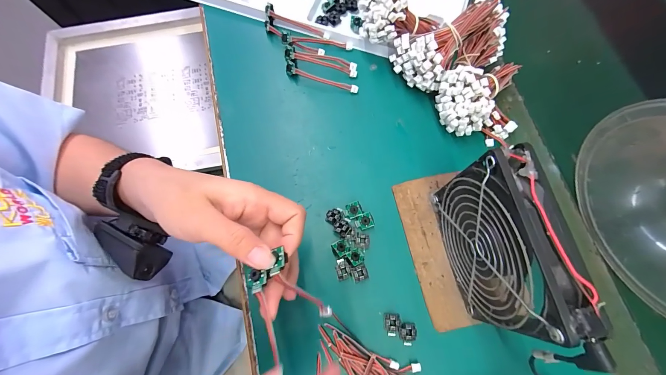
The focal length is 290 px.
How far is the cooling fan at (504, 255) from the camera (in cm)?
22.3
